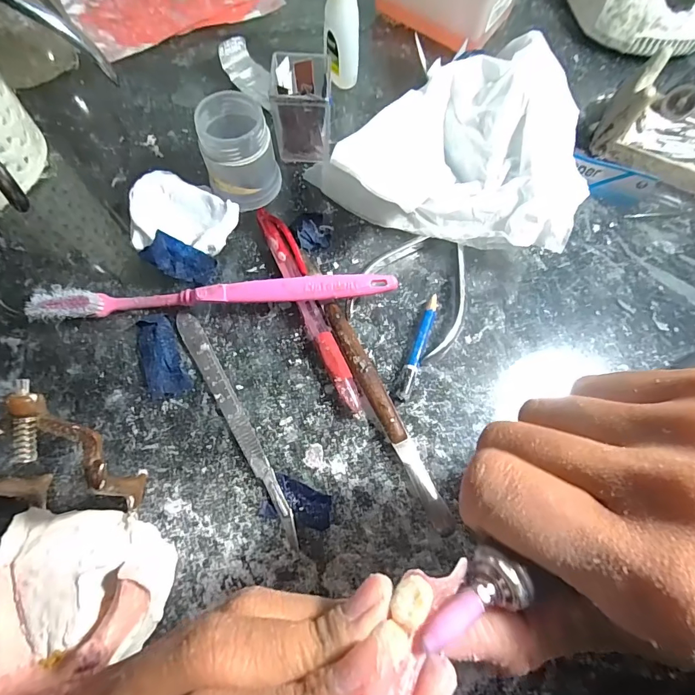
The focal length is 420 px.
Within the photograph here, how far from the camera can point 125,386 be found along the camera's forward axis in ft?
0.737

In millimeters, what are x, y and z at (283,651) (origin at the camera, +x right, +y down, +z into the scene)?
(-14, 66, 90)

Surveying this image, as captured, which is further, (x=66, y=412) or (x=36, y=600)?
(x=66, y=412)

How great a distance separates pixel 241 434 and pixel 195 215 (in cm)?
13.3

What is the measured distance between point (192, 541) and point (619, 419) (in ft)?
0.612

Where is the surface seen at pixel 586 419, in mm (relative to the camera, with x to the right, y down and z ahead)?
(68, 20, 118)

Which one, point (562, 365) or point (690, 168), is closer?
point (562, 365)

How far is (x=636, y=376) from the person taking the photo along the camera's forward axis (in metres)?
0.123

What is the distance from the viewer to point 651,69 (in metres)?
0.266

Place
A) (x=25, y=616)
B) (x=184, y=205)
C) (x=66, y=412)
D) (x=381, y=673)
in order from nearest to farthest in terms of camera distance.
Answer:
(x=381, y=673)
(x=25, y=616)
(x=66, y=412)
(x=184, y=205)

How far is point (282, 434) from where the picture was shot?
218mm

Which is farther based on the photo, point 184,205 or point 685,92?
point 685,92

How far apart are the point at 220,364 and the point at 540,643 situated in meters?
0.183

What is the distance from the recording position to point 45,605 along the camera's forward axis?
17.5cm

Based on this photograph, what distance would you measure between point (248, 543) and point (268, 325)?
0.113 meters

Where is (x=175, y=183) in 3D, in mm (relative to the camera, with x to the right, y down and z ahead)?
(-102, -97, 248)

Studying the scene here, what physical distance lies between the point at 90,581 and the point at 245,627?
0.414 feet

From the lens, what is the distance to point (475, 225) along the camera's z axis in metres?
0.241

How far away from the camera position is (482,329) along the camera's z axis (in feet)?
0.792

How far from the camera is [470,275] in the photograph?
253 millimetres

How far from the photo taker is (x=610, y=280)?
0.256 meters

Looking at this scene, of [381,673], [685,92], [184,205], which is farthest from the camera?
[685,92]

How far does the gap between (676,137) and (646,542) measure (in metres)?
0.312
